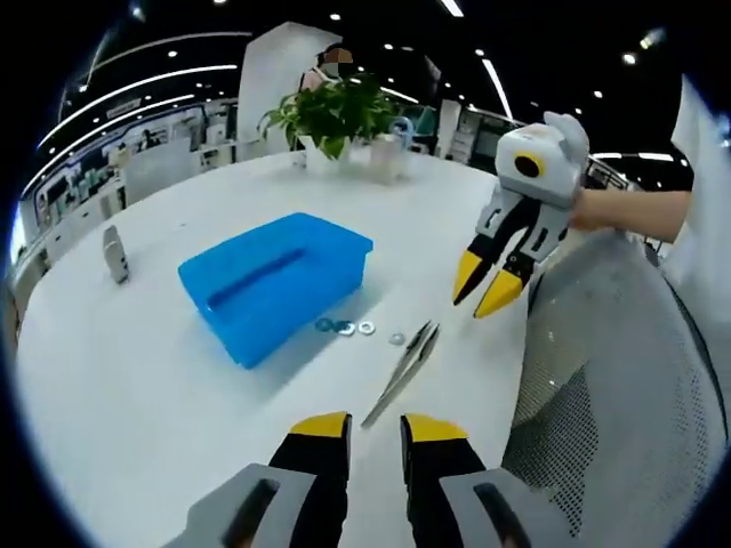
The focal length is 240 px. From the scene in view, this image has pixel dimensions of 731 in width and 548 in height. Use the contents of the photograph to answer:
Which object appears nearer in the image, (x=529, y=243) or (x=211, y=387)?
(x=211, y=387)

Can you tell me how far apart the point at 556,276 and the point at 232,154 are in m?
3.742

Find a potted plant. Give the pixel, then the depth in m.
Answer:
[332,114], 0.464 m

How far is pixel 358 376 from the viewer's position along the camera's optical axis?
0.601ft

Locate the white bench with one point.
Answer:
[138, 389]

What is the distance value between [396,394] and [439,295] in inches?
5.44

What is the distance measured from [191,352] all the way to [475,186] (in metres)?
1.016

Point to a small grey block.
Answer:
[115,255]

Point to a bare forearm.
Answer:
[628, 210]

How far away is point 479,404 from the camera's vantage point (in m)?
0.171

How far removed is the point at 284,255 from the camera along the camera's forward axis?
0.942ft

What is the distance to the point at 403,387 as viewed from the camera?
0.179 metres

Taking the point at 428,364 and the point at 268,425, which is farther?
the point at 428,364

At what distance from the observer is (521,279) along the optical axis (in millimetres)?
171

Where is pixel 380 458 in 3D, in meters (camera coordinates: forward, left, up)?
(0.134, -0.003, -0.108)

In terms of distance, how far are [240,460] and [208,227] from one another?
1.300 ft

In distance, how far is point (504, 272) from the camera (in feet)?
0.589

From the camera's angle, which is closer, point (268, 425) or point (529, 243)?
point (268, 425)

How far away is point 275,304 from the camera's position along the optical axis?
0.541 ft

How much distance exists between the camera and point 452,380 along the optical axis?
7.40 inches

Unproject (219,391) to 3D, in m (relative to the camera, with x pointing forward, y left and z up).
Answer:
(0.150, 0.125, -0.075)

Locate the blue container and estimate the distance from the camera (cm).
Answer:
(275, 280), 25.6 cm
